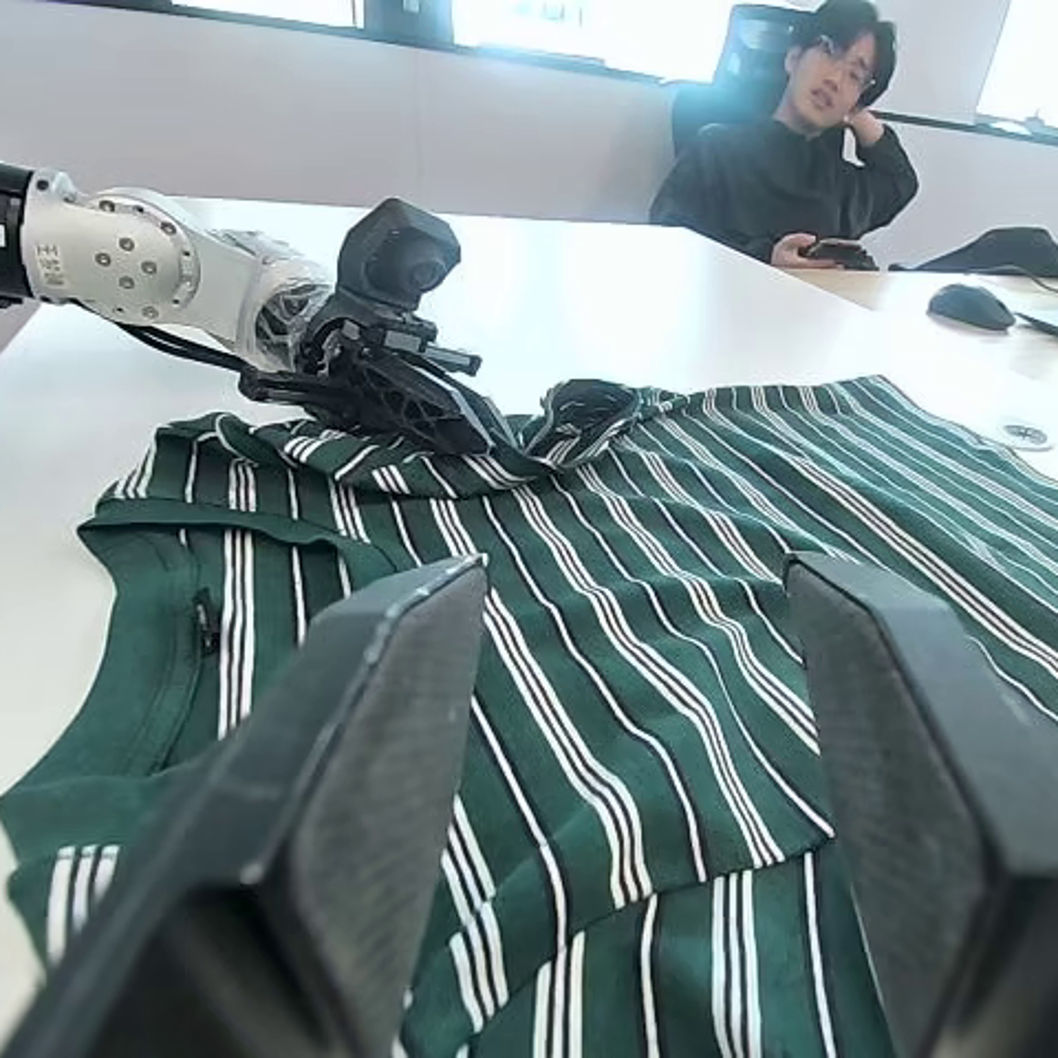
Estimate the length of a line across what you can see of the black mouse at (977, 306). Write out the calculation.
True size ≈ 9.0 cm
Edges: (937, 294), (1015, 318)
Apparent size = √((1015 − 937)² + (318 − 294)²) = 82 px
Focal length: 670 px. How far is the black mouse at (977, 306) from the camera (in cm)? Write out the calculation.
Distance from the camera = focal length × true size / apparent size = 670 × 9.0 / 82 = 73.5 cm
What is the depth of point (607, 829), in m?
0.159
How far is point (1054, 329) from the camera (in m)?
0.763
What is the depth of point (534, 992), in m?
0.134
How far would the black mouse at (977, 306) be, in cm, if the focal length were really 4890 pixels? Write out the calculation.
Distance from the camera = focal length × true size / apparent size = 4890 × 9.0 / 82 = 536.7 cm
